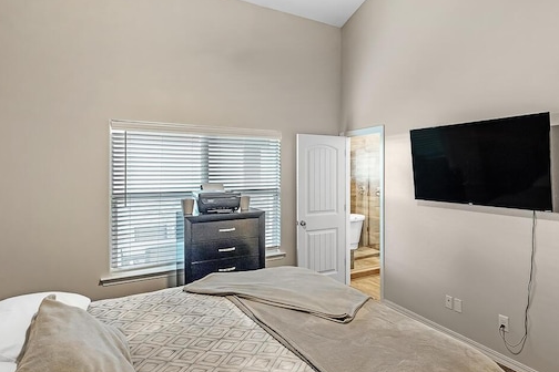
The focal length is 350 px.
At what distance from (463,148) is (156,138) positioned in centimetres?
278

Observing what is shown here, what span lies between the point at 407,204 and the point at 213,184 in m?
1.97

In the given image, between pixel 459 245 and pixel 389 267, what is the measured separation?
0.97 metres

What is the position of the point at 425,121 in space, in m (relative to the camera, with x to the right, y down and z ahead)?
(1.41, -0.63, 3.21)

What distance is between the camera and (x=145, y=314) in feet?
6.43

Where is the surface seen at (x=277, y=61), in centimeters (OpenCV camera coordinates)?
(-1, -144, 397)

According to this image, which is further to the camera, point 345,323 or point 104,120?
point 104,120

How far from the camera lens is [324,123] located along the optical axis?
4.30 m

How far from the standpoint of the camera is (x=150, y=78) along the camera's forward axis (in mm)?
3357

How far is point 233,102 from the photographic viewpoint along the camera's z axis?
373 cm

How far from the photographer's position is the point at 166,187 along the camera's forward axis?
3522 millimetres

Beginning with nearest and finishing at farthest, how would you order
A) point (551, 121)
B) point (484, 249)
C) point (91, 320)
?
point (91, 320), point (551, 121), point (484, 249)

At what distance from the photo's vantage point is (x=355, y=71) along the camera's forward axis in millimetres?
4140

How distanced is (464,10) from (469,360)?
2.77 meters

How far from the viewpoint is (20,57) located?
2.92 meters

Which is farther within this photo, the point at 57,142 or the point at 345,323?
the point at 57,142

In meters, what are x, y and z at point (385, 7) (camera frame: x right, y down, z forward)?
(1.16, -1.95, 3.65)

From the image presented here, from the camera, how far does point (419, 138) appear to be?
3125 millimetres

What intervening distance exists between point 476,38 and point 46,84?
357 cm

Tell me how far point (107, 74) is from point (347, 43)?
273 cm

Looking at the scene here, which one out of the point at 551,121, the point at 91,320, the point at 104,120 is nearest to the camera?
the point at 91,320

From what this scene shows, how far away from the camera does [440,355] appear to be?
1.41 m

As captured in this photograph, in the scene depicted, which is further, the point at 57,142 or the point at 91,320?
the point at 57,142
